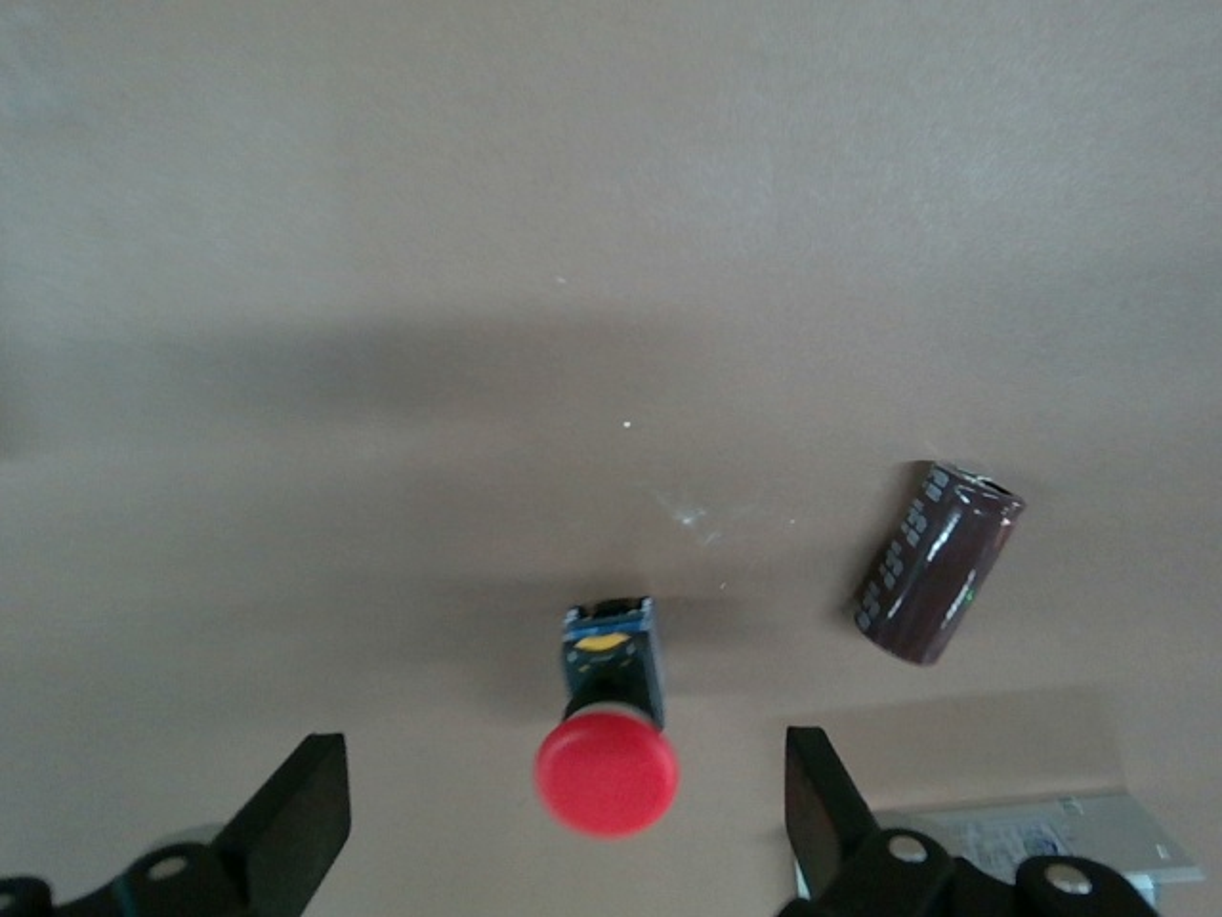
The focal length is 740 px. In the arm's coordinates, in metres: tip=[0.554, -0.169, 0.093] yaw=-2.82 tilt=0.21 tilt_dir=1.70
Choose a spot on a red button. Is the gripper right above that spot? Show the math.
Red button: at (604, 776)
Where the gripper would land: (598, 562)
Error right in the picture ≈ 0.006 m
Error up in the picture ≈ -0.027 m
Picture right, in the arm's axes = (cos(yaw), sin(yaw)) = (cos(-2.82), sin(-2.82)) = (-0.949, -0.316)
Picture up, in the arm's axes = (-sin(yaw), cos(yaw)) = (0.316, -0.949)
Move = error right · picture right + error up · picture up = 0.006 · (-0.949, -0.316) + (-0.027) · (0.316, -0.949) = (-0.014, 0.024) m
Target = tip + move = (0.554, -0.169) + (-0.014, 0.024) = (0.540, -0.145) m
Length of the move = √((-0.014)² + 0.024²) = 0.028 m
Lined up (within 0.02 m)? 0.028 ≥ 0.02, so no
